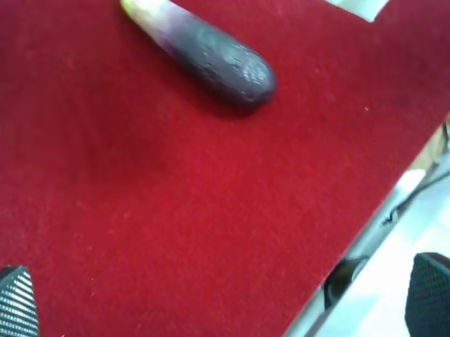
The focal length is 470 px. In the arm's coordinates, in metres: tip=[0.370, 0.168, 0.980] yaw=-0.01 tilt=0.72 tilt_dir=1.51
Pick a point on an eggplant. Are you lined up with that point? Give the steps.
Eggplant: pixel (213, 57)
Going straight down, the gripper lands at: (200, 320)
Error right in the image ≈ 0.014 m
Error up in the image ≈ 0.192 m
Image right, in the arm's axes = (cos(yaw), sin(yaw)) = (cos(-0.01), sin(-0.01)) = (1.000, -0.010)
Image up, in the arm's axes = (-sin(yaw), cos(yaw)) = (0.010, 1.000)
Move = error right * image right + error up * image up = 0.014 * (1.000, -0.010) + 0.192 * (0.010, 1.000) = (0.016, 0.192) m
Goal = tip + move = (0.370, 0.168) + (0.016, 0.192) = (0.386, 0.360) m
Distance to move = sqrt(0.016^2 + 0.192^2) = 0.193 m
Lined up (within 0.02 m)? 0.193 >= 0.02, so no
